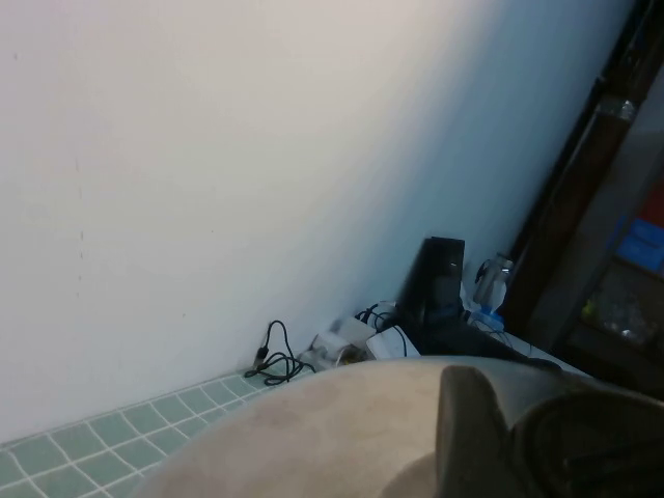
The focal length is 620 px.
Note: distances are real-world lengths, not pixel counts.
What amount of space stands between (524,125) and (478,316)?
1.462 feet

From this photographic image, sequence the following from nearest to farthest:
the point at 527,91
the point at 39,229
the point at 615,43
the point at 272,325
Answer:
the point at 39,229 < the point at 272,325 < the point at 527,91 < the point at 615,43

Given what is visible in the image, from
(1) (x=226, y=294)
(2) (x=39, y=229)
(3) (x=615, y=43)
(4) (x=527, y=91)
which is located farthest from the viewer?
(3) (x=615, y=43)

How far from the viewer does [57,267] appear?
50.7cm

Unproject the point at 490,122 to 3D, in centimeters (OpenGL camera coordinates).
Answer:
(27.3, 22.6, -105.7)

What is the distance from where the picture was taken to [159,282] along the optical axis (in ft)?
1.980

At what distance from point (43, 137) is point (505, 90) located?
0.794 metres

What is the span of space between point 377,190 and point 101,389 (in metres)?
0.434

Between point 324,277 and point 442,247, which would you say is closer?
point 324,277

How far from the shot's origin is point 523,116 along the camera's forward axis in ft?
3.812

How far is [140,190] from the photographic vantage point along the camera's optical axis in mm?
529

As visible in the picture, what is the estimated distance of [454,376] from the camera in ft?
0.350

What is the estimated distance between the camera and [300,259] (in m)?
0.785

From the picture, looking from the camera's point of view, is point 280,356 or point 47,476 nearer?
point 47,476

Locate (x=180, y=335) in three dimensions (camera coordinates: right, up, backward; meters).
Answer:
(-0.158, -0.084, -0.669)

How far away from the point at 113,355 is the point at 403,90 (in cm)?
45.8

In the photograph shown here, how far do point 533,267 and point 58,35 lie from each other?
1.475 meters

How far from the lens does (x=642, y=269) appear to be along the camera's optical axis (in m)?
1.556

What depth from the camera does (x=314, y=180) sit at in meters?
0.719

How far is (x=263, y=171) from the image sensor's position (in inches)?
25.15

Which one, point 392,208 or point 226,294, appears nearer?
point 226,294

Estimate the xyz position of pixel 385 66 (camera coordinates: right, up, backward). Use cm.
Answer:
(6.6, 21.8, -72.0)

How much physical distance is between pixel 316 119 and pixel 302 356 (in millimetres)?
405
